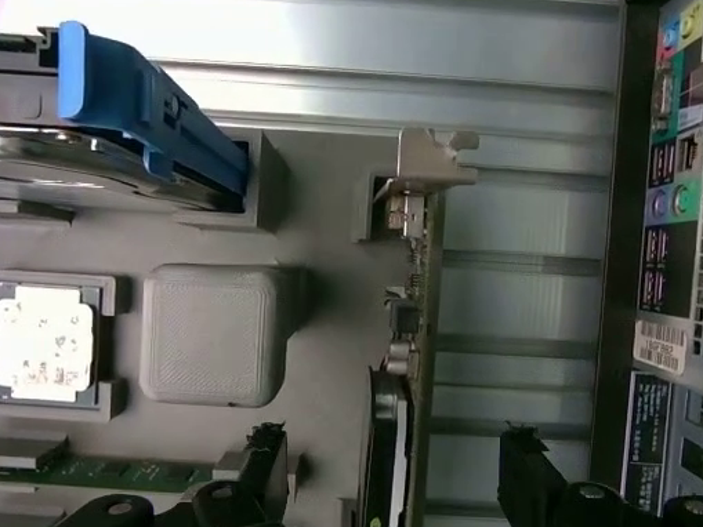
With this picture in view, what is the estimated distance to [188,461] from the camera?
25.2cm

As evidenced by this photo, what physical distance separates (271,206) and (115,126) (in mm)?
132

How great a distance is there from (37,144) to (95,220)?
15.8 centimetres

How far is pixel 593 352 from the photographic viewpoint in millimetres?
253

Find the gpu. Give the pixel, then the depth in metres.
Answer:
(401,381), 0.181 metres

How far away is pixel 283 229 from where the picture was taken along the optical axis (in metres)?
0.25

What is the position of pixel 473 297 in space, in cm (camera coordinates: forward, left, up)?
(25.6, -5.7, -1.6)

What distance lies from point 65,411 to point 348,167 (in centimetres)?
16.8

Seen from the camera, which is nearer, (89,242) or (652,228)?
(652,228)

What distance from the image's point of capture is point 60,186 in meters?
0.16

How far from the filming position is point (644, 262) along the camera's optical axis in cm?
23.4

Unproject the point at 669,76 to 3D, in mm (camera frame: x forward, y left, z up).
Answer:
(222, -131, 77)

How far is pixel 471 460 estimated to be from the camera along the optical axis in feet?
0.84

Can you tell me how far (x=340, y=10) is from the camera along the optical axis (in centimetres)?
25.4

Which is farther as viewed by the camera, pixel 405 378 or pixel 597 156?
pixel 597 156

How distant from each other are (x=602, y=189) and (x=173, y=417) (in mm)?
227

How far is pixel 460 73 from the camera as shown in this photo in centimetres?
25.3

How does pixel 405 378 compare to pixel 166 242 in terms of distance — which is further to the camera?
pixel 166 242
